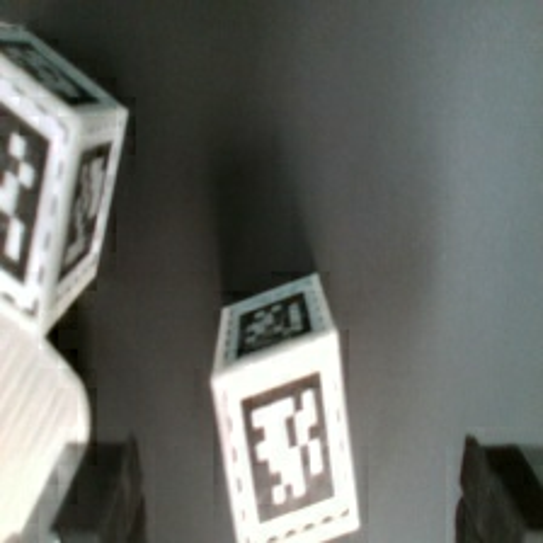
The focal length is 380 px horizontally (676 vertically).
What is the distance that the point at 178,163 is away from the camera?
0.113 meters

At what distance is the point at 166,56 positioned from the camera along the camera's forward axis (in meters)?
0.108

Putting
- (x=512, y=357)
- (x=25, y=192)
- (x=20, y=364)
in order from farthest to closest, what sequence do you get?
(x=512, y=357)
(x=20, y=364)
(x=25, y=192)

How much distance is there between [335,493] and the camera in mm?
96

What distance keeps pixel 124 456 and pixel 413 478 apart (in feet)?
0.319

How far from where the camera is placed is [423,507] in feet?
0.437

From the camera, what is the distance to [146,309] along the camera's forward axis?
11.8 centimetres

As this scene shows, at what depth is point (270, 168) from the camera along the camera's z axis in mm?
114

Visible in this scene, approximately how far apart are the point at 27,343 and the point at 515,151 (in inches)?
5.70

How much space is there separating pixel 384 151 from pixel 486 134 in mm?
31

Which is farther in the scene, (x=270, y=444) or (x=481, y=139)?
(x=481, y=139)

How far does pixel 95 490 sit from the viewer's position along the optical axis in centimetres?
6.9

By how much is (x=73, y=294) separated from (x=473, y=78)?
119 millimetres

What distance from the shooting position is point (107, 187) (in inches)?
4.35

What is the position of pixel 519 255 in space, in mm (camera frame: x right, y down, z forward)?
(78, -2, 122)

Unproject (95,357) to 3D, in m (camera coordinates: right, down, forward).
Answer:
(-0.056, 0.016, 0.120)

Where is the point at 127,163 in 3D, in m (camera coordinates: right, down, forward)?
(-0.043, -0.017, 0.112)

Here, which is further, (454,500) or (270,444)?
(454,500)

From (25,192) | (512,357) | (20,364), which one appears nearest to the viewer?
(25,192)

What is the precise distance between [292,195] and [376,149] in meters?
0.027

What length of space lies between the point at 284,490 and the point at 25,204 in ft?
0.229

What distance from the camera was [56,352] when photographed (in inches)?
4.29
